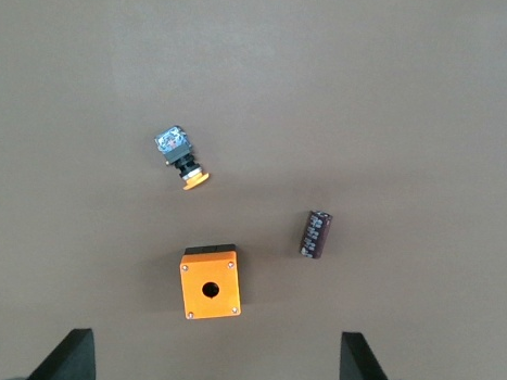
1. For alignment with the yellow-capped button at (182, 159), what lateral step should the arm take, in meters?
Left 0.07m
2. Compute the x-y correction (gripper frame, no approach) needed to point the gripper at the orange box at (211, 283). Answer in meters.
Left 0.04m, down 0.11m
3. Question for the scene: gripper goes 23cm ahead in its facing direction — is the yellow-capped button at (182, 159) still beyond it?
Yes
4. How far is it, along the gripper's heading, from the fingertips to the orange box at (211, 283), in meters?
0.38m
